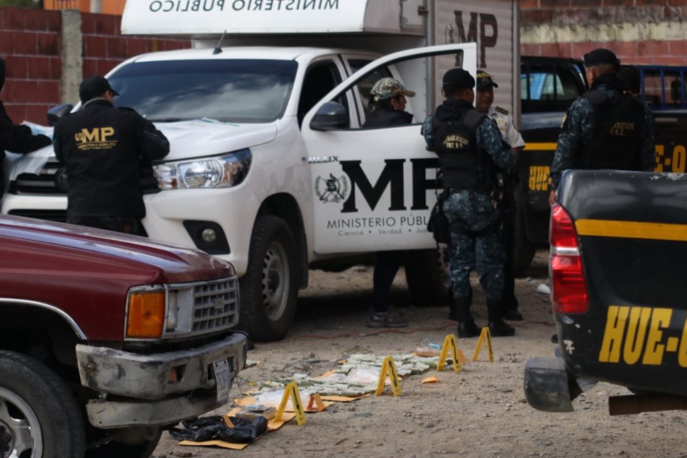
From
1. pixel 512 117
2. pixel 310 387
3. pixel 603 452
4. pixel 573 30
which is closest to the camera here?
pixel 603 452

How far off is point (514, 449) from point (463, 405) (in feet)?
6.31

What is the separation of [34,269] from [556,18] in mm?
27320

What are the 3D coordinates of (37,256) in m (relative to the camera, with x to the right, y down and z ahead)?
(-1.17, 0.11, 10.50)

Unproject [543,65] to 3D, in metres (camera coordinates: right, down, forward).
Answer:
(2.04, -1.67, 28.12)

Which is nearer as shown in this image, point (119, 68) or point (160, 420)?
point (160, 420)

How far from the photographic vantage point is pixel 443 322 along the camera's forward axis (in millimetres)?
21121

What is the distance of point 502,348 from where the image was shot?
738 inches

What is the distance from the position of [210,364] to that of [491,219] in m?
8.30

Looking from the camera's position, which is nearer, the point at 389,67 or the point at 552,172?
the point at 552,172

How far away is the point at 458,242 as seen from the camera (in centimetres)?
1939

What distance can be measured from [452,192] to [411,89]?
3.12m

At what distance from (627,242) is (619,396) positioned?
3.39ft

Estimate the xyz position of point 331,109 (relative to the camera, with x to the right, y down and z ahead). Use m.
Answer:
(-0.09, -0.83, 19.21)

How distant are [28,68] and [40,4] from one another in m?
41.0

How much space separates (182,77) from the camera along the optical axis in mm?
20273

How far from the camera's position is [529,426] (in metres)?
14.1

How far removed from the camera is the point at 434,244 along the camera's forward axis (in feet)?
66.5

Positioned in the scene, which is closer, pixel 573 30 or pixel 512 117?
pixel 512 117

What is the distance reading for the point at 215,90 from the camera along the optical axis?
19.9 m

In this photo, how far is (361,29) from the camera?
804 inches

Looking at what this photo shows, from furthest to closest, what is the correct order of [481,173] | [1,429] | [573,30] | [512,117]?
[573,30]
[512,117]
[481,173]
[1,429]

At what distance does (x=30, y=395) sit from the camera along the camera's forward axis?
10.3 meters
